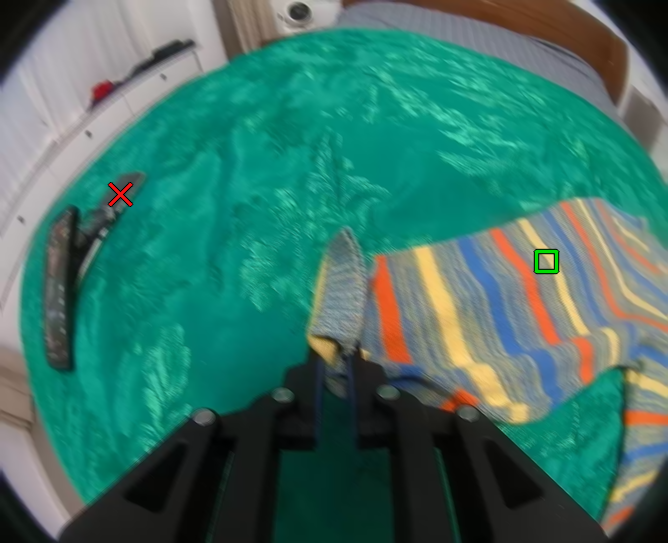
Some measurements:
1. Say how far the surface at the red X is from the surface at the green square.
about 0.370 meters
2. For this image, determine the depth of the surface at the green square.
about 0.116 meters
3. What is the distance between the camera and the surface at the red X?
about 0.195 meters
